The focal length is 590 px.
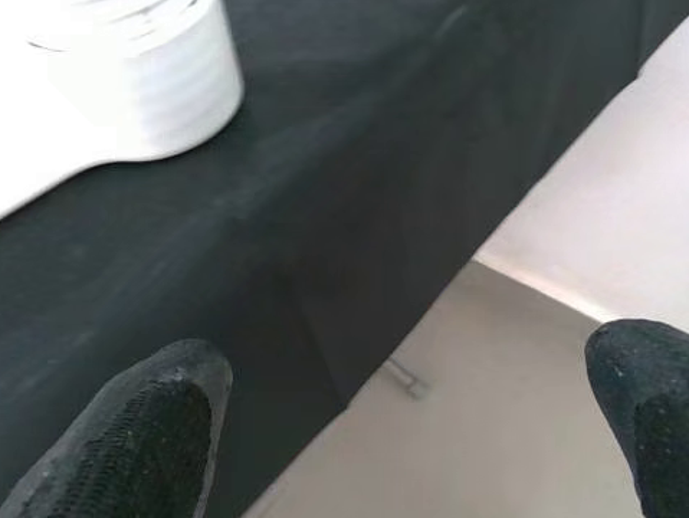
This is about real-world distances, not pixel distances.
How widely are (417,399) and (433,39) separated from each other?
69.9 centimetres

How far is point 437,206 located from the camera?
313mm

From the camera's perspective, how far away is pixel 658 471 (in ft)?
0.24

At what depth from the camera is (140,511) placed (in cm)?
6.7

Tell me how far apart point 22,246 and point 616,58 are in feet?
1.27

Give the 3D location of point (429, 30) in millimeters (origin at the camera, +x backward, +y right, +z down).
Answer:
(-285, 41, -110)

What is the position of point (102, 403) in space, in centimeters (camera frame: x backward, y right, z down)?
(-7.5, -3.1, 1.9)

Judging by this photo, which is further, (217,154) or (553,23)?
(553,23)

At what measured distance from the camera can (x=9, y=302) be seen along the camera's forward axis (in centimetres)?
21.4

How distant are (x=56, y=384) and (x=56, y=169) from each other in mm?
94

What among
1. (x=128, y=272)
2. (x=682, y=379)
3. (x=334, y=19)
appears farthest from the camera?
(x=334, y=19)

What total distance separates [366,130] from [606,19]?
0.734ft

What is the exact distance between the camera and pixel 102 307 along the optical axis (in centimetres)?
20.7

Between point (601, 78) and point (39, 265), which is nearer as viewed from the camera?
point (39, 265)

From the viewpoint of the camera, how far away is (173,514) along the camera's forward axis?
7.4 centimetres

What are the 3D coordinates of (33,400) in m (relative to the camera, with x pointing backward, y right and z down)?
(-0.193, -0.101, 0.046)

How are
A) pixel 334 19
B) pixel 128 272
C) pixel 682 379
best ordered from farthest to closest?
pixel 334 19 > pixel 128 272 > pixel 682 379

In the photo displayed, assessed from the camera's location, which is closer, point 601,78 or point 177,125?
point 177,125

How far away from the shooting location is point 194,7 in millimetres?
200

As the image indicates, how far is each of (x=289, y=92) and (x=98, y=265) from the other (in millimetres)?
111

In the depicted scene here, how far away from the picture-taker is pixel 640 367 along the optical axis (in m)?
0.08

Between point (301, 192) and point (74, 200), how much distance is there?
9.1 cm

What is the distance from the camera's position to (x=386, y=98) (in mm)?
269
